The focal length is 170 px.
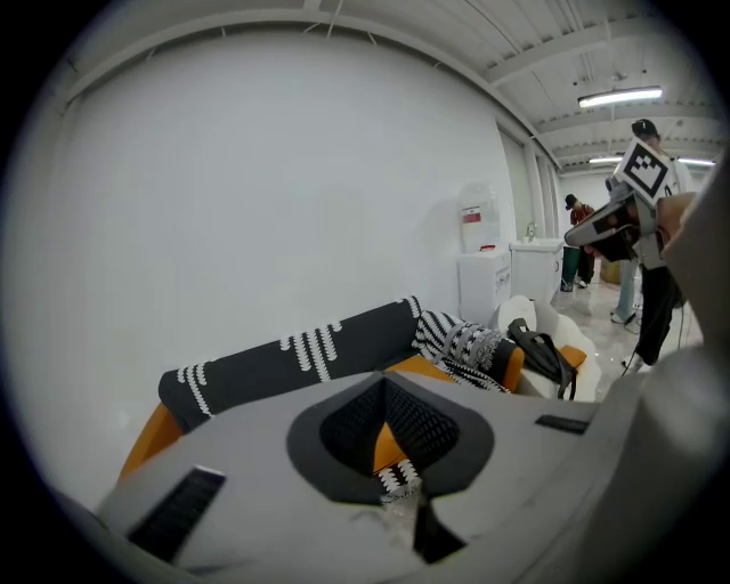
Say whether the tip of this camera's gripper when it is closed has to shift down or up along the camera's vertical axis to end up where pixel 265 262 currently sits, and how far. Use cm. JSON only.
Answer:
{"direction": "up", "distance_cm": 15.0}

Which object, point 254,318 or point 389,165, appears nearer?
point 254,318

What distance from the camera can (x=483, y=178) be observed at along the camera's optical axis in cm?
119.6

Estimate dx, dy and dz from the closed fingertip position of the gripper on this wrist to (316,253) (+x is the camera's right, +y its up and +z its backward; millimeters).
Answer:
(-239, 198, -617)

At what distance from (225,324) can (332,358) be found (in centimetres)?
49.9

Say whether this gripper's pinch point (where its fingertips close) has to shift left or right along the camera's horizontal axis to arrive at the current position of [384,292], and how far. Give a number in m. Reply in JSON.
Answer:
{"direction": "right", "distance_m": 0.076}

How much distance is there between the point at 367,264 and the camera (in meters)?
0.848

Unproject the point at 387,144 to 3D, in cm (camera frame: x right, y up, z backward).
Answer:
(9.7, 77.4, -77.3)

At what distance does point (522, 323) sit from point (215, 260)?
4.950 ft

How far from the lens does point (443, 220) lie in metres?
1.028

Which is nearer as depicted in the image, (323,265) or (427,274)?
(323,265)

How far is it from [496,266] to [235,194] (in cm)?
134.9

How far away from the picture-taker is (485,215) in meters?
0.904

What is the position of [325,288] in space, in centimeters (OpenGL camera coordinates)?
(-20.1, -0.6, -77.3)

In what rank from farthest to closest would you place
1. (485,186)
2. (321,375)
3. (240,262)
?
1. (485,186)
2. (321,375)
3. (240,262)

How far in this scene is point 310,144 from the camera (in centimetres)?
61.7

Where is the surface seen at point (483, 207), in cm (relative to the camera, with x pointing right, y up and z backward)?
(69.9, 49.1, -89.0)

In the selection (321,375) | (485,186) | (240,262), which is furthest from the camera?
(485,186)

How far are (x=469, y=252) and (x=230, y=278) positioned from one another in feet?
4.403

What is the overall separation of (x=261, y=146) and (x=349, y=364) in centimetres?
105.8

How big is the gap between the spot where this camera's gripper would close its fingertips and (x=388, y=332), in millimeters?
804

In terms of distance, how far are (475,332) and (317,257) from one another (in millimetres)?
753

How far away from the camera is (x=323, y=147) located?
2.114ft

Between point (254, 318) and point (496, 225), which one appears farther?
point (496, 225)

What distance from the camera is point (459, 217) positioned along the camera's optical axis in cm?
109.6

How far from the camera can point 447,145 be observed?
37.92 inches

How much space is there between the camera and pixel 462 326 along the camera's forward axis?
719 millimetres
